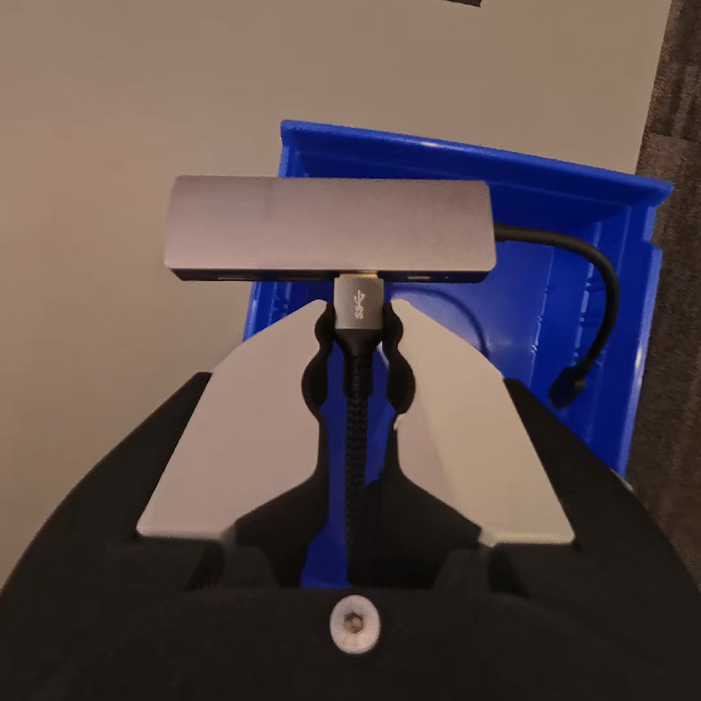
Question: Which of the flat grey hub seen at <328, 224> and the surface at <214, 424> is the camera farther from?
Answer: The flat grey hub seen at <328, 224>

Question: how far away is the blue bin seen at <560, 184> from the camera in this shot
Answer: 23.2 centimeters

Question: How far does the camera sit from the surface at <273, 351>?
Answer: 10.2 centimeters

Question: Tell me the distance from the viewpoint to the surface at <474, 362>.
Answer: 9.9 centimeters

